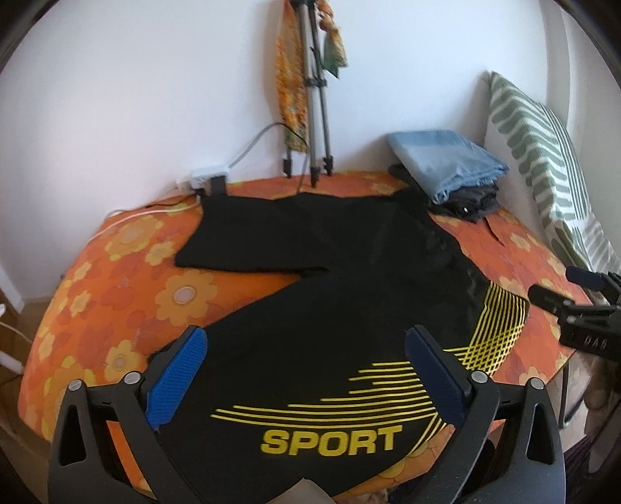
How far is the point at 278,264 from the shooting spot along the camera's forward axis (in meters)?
0.312

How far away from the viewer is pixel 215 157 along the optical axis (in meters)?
0.524

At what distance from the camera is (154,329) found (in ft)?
0.815

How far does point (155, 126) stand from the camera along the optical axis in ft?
1.423

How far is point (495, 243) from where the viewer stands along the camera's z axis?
36.8cm

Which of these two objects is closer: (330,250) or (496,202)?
(330,250)

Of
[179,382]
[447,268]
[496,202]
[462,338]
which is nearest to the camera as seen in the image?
[179,382]

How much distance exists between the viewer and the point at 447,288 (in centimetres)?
27.3

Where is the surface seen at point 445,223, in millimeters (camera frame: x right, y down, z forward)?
(278, -68, 416)

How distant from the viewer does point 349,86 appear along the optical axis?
460 mm

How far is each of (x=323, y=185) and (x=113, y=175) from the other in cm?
58.8

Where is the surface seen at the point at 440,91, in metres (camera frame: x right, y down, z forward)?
(0.377, -0.468, 0.470)

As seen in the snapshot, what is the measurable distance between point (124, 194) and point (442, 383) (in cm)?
76.3

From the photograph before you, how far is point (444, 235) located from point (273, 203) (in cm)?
31.3

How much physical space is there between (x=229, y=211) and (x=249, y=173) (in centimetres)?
19.2

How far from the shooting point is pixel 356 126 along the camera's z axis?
20.92 inches

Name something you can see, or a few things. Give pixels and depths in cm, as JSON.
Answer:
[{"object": "power strip", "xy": [206, 178], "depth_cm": 48.0}, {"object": "tripod", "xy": [310, 116], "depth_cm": 46.8}, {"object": "orange flowered bed", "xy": [117, 279], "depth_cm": 32.2}]

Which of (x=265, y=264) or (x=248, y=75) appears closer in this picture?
(x=265, y=264)
